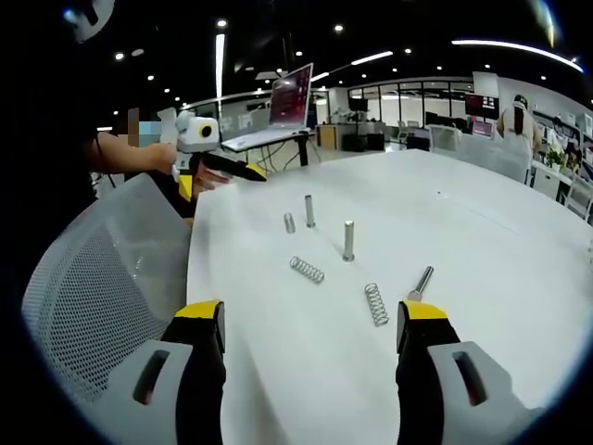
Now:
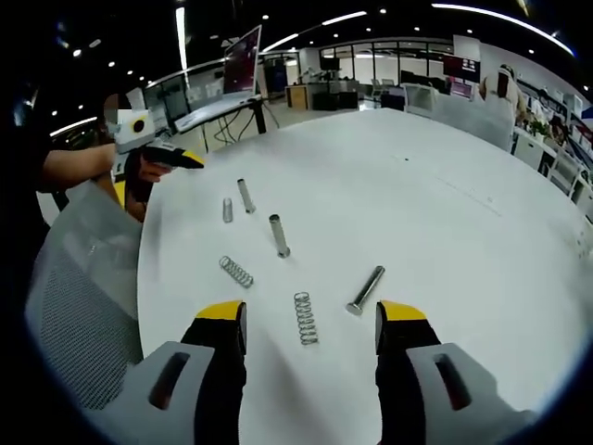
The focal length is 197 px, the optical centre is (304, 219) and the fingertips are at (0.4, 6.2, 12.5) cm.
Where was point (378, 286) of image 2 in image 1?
[429, 281]
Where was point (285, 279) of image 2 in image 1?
[352, 277]
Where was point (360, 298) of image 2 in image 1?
[420, 288]
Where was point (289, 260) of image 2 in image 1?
[354, 264]
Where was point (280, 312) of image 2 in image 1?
[351, 302]
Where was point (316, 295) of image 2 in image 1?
[381, 288]
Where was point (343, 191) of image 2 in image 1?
[390, 215]
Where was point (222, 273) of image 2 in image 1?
[292, 272]
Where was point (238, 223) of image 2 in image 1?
[300, 234]
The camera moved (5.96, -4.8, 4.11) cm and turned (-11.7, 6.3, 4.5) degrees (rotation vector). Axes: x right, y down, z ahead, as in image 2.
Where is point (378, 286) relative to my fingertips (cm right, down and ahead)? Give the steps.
Same point in image 1: (429, 281)
Lens distortion: too large to triangulate
Depth by eye ≈ 19.0 cm
Right of the camera ≈ 7.9 cm
Down from the camera ≈ 7.1 cm
Offset = (right, down, depth) − fingertips = (7.9, 7.1, 19.0) − (0.4, 6.2, 12.5) = (7.5, 0.9, 6.5) cm
Between the fingers? no
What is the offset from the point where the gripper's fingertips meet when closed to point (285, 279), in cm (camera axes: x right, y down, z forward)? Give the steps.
Same point in image 1: (352, 277)
Lens distortion: small
Without the rotation = (352, 277) rotated by (11.7, -6.3, -4.5) degrees = (331, 232)
Shift in y = 232 − 279 = -47 px
Pixels from centre = 232 − 219 = 13 px
Depth = (focal length × move down − pixels from centre × move ahead) ÷ shift = (197 × (-4.8) − 13 × 4.11) ÷ (-47) = (-945.6 − 53.43) ÷ (-47) = -999.03 ÷ (-47) = 21.3 cm
Right of the camera ≈ -2.0 cm
Down from the camera ≈ 6.7 cm
Offset = (right, down, depth) − fingertips = (-2.0, 6.7, 21.3) − (0.4, 6.2, 12.5) = (-2.4, 0.5, 8.8) cm
Between the fingers? no
